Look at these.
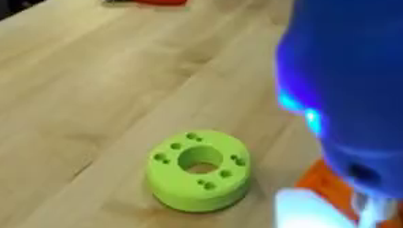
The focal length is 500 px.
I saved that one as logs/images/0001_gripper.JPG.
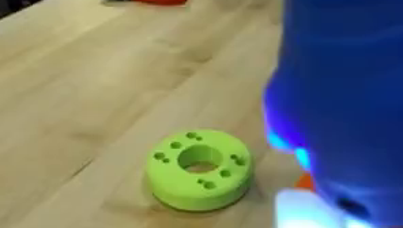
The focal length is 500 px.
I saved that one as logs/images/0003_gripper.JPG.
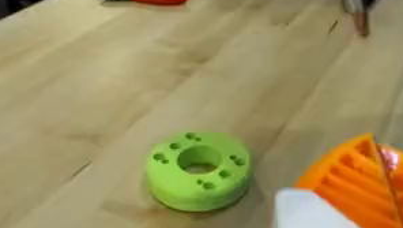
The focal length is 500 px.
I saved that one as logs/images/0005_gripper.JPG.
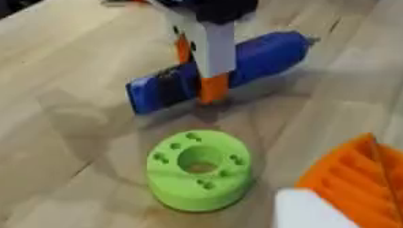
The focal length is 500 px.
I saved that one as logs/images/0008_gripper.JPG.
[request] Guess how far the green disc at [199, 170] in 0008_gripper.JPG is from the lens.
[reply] 43.2cm
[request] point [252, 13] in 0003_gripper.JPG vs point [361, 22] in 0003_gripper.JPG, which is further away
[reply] point [252, 13] in 0003_gripper.JPG
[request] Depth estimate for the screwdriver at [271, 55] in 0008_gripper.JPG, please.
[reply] 52.3cm
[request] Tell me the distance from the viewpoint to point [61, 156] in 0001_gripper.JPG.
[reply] 46.7cm
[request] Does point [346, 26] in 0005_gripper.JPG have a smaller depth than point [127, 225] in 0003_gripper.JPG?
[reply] no
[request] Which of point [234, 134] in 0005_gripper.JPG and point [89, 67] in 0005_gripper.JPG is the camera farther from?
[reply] point [89, 67] in 0005_gripper.JPG
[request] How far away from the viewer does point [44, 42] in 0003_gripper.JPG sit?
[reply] 66.2cm
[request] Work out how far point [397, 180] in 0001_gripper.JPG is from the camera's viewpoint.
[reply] 9.4cm
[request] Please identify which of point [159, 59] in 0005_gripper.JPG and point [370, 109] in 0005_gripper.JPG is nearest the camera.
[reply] point [370, 109] in 0005_gripper.JPG
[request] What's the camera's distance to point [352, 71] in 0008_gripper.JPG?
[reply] 57.4cm
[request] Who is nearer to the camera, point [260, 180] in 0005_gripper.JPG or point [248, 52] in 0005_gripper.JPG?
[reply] point [260, 180] in 0005_gripper.JPG
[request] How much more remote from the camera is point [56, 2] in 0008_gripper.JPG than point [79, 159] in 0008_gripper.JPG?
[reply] 32.0cm
